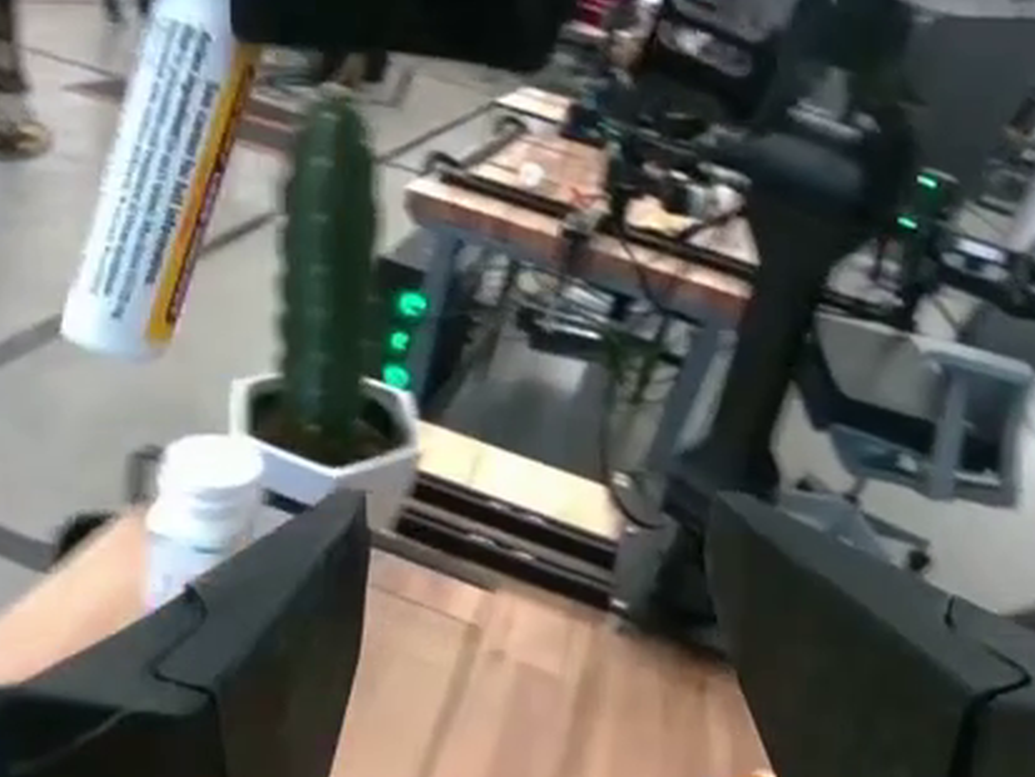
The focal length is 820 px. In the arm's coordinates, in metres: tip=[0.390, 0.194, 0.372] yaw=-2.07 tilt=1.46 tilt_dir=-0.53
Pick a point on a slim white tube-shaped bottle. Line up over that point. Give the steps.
Slim white tube-shaped bottle: pixel (179, 174)
Spot straight below the gripper: below the picture
Offset right in the picture ≈ -0.079 m
Offset up in the picture ≈ 0.084 m
Picture right, in the arm's axes = (cos(yaw), sin(yaw)) = (cos(-2.07), sin(-2.07)) = (-0.479, -0.878)
Picture up, in the arm's axes = (-sin(yaw), cos(yaw)) = (0.878, -0.479)
Move = offset right × picture right + offset up × picture up = -0.079 × (-0.479, -0.878) + 0.084 × (0.878, -0.479) = (0.112, 0.029) m
Target = tip + move = (0.390, 0.194) + (0.112, 0.029) = (0.502, 0.223) m
Length of the move = √(0.112² + 0.029²) = 0.116 m
Lined up before moving (within 0.02 m)? 0.116 ≥ 0.02, so no
